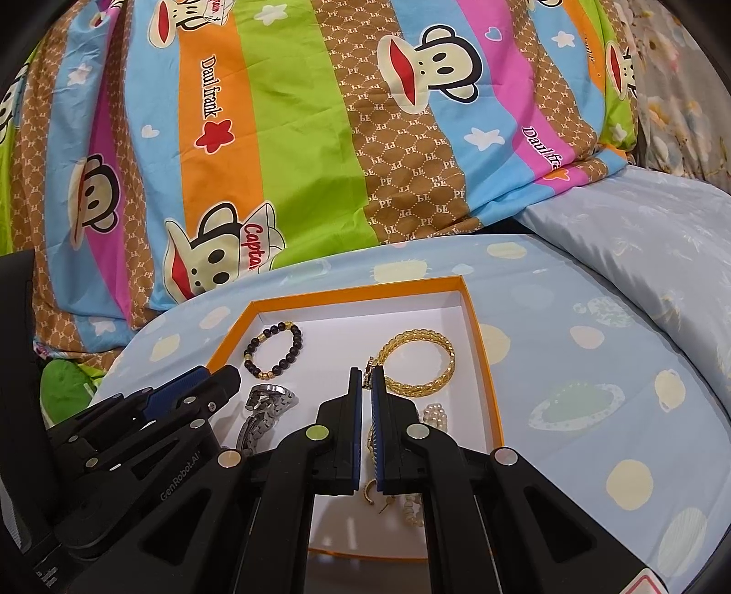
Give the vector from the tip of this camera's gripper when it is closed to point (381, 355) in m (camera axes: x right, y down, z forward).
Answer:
(0.009, -0.001, 0.083)

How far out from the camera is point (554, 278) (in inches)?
9.73

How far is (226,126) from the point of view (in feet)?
1.151

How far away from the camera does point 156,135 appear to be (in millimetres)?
313

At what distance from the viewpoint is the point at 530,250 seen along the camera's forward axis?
0.999 ft

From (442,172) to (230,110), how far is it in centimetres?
36.5

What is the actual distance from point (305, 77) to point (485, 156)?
32.3 cm

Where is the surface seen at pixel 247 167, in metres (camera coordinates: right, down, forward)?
(-0.183, -0.214, 0.364)

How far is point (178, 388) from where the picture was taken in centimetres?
13.9

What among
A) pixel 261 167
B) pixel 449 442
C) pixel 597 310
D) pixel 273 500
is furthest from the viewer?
pixel 261 167

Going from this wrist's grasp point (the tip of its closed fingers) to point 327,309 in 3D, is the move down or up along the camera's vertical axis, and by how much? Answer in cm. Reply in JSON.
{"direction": "up", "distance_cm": 3.5}

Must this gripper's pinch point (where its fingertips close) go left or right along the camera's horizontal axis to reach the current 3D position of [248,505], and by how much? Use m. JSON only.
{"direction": "left", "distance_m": 0.033}

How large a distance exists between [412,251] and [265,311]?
190 millimetres

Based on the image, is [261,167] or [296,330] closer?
[296,330]

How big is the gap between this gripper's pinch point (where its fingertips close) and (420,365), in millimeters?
80

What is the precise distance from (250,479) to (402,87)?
51.6 centimetres

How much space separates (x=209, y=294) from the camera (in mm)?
374

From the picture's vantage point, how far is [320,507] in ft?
0.417

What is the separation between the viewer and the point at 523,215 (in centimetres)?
33.5

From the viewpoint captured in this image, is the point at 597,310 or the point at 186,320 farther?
the point at 186,320

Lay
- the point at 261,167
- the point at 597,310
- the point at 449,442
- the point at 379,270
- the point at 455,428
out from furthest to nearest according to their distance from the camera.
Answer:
the point at 261,167 → the point at 379,270 → the point at 597,310 → the point at 455,428 → the point at 449,442

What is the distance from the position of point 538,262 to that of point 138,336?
58.0cm

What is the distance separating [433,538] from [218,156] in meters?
0.490

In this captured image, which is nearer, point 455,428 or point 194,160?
point 455,428

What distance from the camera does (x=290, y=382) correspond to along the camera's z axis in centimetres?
21.4

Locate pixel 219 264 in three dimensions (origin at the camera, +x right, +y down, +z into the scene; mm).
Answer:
(-224, -66, 383)

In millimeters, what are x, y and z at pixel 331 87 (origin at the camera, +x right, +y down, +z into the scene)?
(-60, -365, 360)
